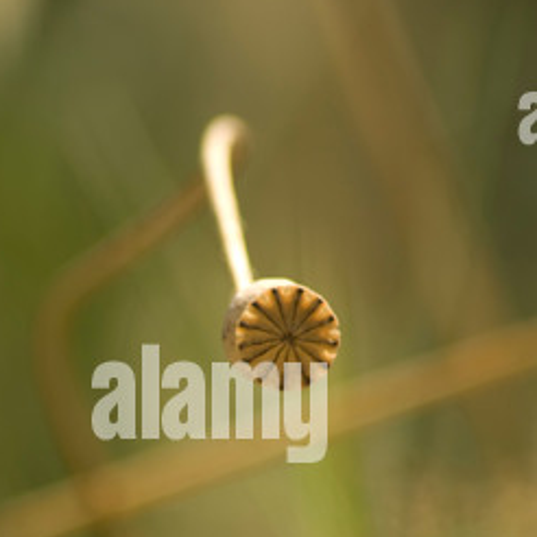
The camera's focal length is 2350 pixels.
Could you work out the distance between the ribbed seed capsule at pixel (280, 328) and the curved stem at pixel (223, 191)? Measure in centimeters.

It's about 1.7 cm.

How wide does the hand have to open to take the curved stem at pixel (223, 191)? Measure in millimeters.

Approximately 2 mm.

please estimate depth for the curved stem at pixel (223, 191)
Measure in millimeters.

Somewhere near 168 mm.

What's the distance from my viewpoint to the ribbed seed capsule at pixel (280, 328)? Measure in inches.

I'd estimate 6.1 in.

